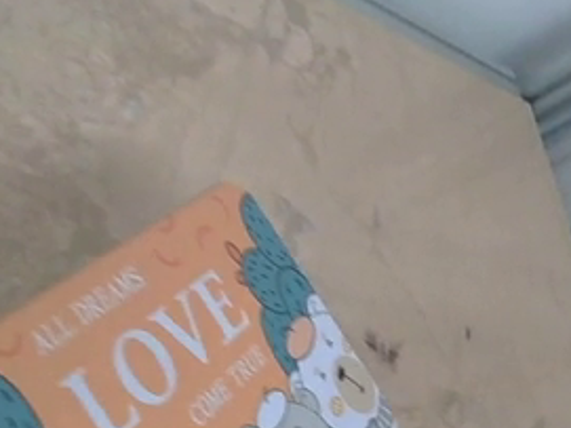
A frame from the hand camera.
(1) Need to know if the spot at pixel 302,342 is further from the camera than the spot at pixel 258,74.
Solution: nope
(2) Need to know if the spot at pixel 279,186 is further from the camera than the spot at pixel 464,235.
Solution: nope
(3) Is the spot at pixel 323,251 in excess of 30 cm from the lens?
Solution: yep
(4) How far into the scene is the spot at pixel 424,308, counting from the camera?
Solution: 53.3 cm
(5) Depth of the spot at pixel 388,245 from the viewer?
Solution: 53.3 cm
